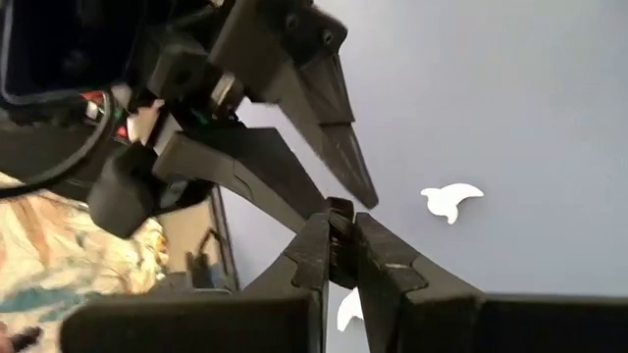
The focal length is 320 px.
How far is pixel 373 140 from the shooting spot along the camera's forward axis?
0.259 m

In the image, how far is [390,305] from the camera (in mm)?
72

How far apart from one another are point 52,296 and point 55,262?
0.495 feet

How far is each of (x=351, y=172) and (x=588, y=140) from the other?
15.6 cm

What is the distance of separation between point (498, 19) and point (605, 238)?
0.157 m

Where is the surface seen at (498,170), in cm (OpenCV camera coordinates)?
(11.5, -0.4, 19.8)

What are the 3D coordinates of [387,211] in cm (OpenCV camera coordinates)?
(5.4, 2.5, 23.4)

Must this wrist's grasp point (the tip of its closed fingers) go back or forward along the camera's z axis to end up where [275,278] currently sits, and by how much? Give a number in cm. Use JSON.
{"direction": "back", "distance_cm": 4.6}

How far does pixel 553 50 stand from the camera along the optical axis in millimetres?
198

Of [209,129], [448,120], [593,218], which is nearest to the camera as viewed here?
[209,129]

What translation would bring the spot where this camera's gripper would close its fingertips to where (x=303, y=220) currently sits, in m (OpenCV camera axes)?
(-0.014, -0.003, 0.009)

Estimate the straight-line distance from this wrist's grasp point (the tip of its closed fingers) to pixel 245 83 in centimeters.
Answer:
6.2

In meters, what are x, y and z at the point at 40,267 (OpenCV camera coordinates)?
(-1.192, 0.395, 1.388)

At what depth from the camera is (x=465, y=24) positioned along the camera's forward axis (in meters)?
0.239

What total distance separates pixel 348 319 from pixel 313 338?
200 mm

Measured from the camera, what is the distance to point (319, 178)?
10.98 inches

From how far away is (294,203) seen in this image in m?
0.122

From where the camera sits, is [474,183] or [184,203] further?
[474,183]

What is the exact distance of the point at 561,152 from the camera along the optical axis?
181mm

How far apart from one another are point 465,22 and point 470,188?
131 millimetres

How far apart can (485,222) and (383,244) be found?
145mm

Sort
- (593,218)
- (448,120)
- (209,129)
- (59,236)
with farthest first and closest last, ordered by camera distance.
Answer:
(59,236)
(448,120)
(593,218)
(209,129)

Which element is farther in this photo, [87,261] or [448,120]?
[87,261]

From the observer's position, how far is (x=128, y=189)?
144mm

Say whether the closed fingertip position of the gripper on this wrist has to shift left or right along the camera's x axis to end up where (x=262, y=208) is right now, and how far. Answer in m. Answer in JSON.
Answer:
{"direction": "left", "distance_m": 0.030}

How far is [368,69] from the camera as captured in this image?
0.283 metres

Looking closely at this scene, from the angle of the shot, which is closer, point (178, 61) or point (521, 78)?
point (178, 61)
